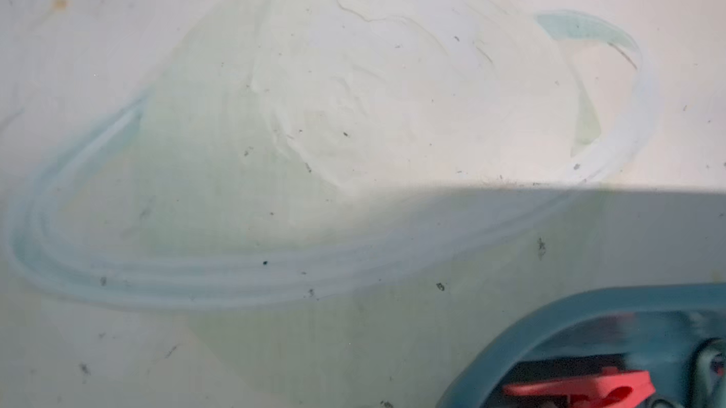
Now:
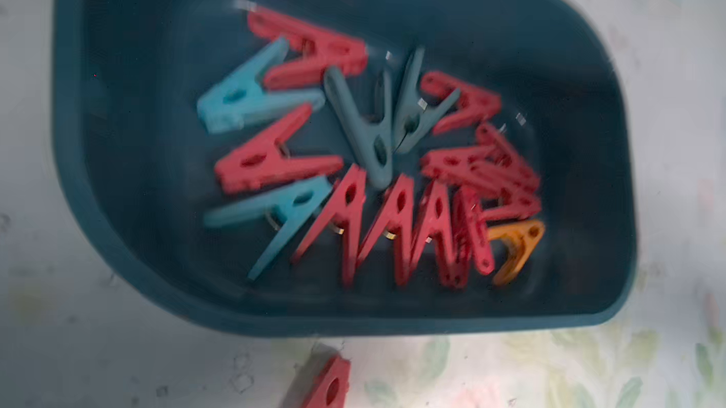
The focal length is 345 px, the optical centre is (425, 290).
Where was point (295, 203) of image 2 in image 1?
out of view
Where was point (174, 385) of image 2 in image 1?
out of view
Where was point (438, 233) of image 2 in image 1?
out of view
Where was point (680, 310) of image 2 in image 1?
out of view
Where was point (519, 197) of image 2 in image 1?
out of view
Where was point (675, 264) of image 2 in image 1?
out of view
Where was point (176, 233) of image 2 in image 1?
out of view
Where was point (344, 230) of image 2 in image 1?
out of view
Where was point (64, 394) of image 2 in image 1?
out of view
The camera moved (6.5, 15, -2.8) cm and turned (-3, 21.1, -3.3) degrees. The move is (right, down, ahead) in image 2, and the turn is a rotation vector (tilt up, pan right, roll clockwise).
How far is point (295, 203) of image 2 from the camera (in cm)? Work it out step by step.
Match in image 1: out of view, so can't triangulate
Depth ≈ 16.4 cm
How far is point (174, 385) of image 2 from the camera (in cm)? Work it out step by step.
Match in image 1: out of view, so can't triangulate
Depth ≈ 14.2 cm
